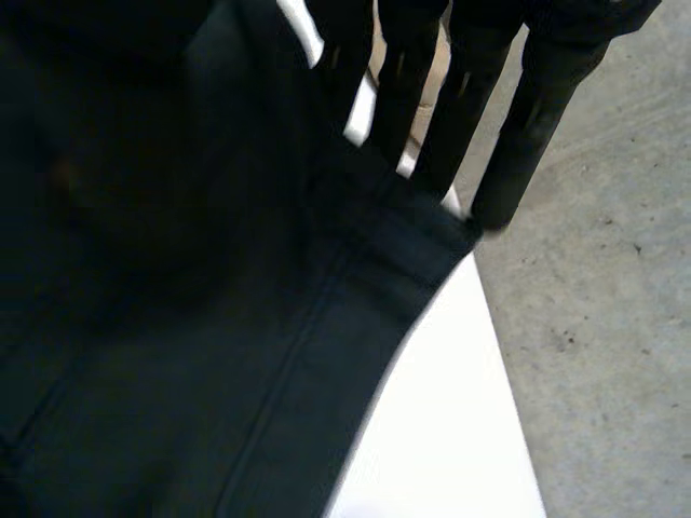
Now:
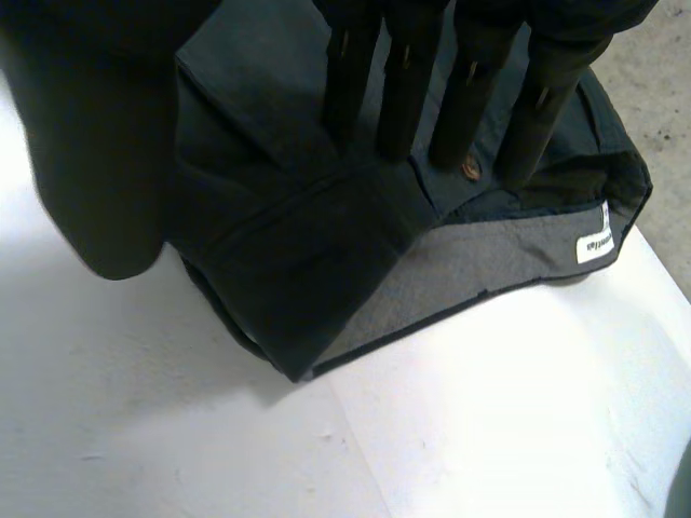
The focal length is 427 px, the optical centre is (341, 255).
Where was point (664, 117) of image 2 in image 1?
[573, 318]
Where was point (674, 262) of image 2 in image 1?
[547, 477]
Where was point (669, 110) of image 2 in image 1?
[580, 314]
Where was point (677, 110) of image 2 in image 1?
[586, 317]
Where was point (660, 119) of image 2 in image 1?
[569, 319]
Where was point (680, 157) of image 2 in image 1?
[579, 366]
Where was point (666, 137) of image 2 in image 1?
[570, 340]
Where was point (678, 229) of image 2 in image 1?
[559, 442]
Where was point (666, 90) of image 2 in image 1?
[581, 292]
